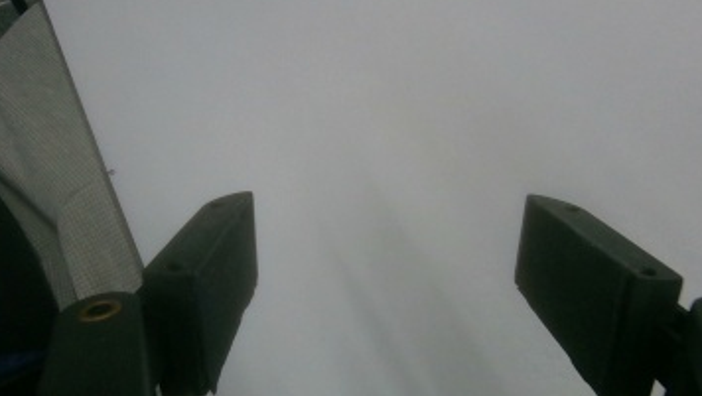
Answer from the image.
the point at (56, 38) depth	9.3 inches.
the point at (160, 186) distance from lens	8.0 inches.
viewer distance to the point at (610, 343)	2.9 inches.
